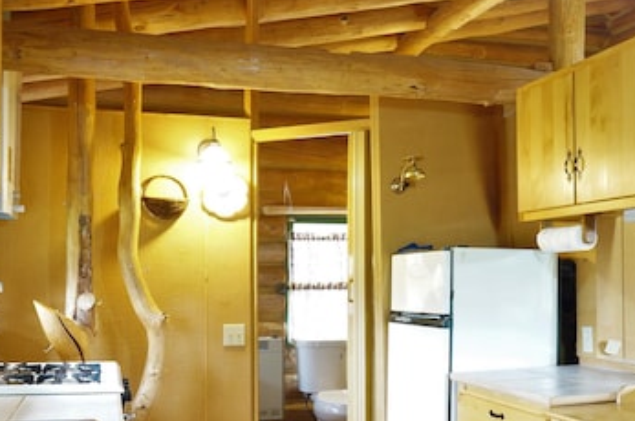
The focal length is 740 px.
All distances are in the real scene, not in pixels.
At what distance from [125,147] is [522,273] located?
2122 millimetres

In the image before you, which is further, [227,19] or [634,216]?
[227,19]

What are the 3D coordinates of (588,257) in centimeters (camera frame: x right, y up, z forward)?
(128, -22, 342)

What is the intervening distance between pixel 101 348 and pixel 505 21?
313cm

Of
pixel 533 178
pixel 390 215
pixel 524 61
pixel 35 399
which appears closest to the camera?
pixel 35 399

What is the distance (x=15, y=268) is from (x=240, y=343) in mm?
1249

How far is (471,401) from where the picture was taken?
10.1 feet

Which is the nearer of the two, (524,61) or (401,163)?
(401,163)

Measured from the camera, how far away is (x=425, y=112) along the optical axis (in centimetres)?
403

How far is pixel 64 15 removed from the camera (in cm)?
406

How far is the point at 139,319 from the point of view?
396 cm

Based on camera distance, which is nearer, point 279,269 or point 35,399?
point 35,399

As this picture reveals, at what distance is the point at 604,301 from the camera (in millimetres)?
3291

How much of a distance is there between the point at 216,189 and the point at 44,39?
1294mm

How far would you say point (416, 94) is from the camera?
11.8ft

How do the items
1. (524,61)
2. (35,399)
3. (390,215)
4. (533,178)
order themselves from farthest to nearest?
1. (524,61)
2. (390,215)
3. (533,178)
4. (35,399)

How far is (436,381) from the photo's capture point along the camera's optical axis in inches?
131

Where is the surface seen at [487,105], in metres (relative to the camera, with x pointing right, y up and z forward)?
(0.91, 0.56, 3.96)

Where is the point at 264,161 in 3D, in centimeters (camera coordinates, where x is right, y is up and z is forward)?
(-40, 36, 572)

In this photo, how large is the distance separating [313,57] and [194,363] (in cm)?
180

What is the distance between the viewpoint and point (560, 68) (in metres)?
3.37

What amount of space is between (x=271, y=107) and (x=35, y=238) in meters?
1.86

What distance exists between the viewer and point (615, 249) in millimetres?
3235
